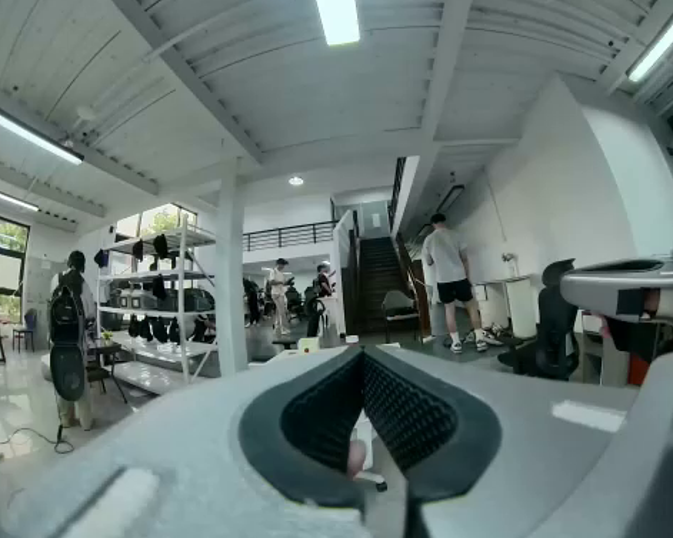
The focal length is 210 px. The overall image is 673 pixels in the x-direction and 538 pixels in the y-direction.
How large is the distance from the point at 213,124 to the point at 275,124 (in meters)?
0.641

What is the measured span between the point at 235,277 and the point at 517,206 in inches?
144.58

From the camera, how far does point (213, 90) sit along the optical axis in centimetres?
137.8

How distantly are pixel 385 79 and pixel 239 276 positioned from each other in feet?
8.331

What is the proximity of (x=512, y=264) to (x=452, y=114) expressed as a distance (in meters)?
2.182

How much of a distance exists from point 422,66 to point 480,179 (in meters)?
2.502

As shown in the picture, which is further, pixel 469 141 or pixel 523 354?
pixel 469 141

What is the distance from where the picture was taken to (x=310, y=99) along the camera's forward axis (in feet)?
5.364

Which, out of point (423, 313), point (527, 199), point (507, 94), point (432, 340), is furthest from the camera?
point (423, 313)

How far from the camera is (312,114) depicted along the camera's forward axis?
1.851m

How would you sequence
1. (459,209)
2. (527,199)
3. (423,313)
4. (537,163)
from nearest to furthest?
(537,163) < (527,199) < (423,313) < (459,209)

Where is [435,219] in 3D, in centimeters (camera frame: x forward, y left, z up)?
(247.3, -123.5, 61.3)

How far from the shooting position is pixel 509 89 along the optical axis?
129.7 centimetres

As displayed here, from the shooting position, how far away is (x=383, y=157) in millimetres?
2252

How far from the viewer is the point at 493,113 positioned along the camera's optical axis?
65.68 inches

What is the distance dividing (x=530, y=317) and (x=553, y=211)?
4.118ft

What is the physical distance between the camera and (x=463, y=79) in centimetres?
130.0

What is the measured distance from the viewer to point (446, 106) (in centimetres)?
166.8

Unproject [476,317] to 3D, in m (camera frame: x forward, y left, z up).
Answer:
(2.164, -1.575, -0.595)

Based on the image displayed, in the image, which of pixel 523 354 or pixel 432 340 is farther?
pixel 432 340

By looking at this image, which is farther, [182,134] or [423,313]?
[423,313]

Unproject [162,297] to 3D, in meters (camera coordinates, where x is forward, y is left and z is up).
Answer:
(1.909, 1.769, -0.334)

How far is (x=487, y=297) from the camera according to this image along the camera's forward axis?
2.631 m
